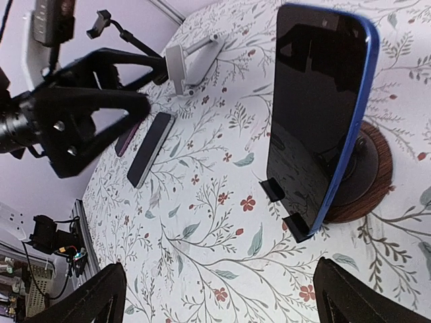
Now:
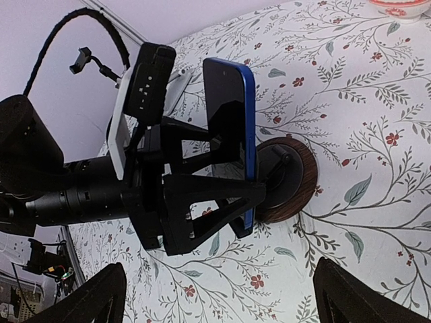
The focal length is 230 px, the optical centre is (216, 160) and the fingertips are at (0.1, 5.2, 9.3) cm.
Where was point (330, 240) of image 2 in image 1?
[401, 250]
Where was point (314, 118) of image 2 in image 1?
[383, 98]
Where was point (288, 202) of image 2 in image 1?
[360, 199]
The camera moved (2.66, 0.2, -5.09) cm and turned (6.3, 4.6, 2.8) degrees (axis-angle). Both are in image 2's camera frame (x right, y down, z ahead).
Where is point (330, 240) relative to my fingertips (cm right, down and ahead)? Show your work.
In image 1: (401, 250)
Lens distortion: too large to triangulate
Estimated depth ≈ 16.9 cm
Right of the camera ≈ 9.6 cm
Down from the camera ≈ 6.8 cm
Offset = (right, down, depth) - fingertips = (9.6, 6.8, 16.9) - (0.1, 5.2, 9.3) = (9.5, 1.6, 7.6) cm
Is that point where the fingertips would close? no
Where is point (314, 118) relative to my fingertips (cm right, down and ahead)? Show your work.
In image 1: (383, 98)
Lens distortion: too large to triangulate
Estimated depth ≈ 23.1 cm
Right of the camera ≈ 10.6 cm
Down from the camera ≈ -4.5 cm
Offset = (right, down, depth) - fingertips = (10.6, -4.5, 23.1) - (0.1, 5.2, 9.3) = (10.5, -9.7, 13.8) cm
Is that point where the fingertips would close? no
